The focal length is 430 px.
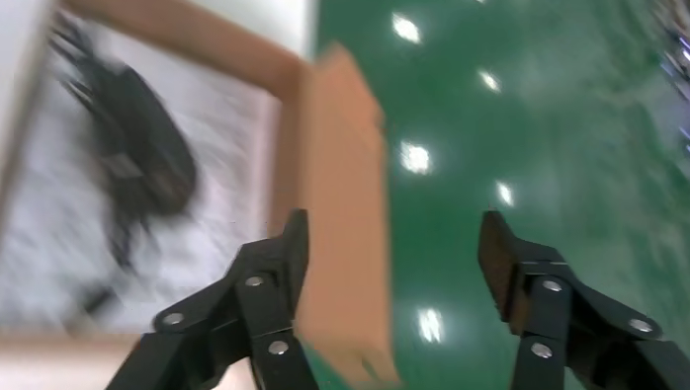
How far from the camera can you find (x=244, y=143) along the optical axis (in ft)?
1.209

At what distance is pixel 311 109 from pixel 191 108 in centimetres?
9.6

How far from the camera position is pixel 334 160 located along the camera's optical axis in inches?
15.62

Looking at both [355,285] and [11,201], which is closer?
[11,201]

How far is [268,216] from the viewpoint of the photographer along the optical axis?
1.179ft

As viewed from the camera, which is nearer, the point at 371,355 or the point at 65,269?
the point at 65,269

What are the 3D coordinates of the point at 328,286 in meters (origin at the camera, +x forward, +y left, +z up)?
(0.367, 0.013, -0.079)

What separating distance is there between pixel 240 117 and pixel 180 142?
0.089 meters

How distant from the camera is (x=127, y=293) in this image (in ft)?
0.929

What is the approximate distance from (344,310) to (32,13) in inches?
12.55

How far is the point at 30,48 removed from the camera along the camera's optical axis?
0.996 feet

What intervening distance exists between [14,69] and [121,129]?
90mm

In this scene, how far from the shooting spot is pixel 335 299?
37.2 centimetres

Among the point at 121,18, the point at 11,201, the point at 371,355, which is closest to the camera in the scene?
the point at 11,201

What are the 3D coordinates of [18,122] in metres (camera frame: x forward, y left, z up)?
(0.282, 0.203, 0.045)

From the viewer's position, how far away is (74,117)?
301 millimetres

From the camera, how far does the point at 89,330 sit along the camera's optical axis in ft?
0.874

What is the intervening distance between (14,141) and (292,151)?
18.0 centimetres

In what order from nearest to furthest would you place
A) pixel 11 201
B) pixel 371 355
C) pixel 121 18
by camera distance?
pixel 11 201
pixel 121 18
pixel 371 355

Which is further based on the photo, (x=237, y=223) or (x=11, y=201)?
(x=237, y=223)

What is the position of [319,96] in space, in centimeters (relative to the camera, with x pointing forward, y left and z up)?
(39.0, 2.2, 8.8)

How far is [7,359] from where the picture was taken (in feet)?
0.802

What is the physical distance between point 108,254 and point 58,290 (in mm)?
33
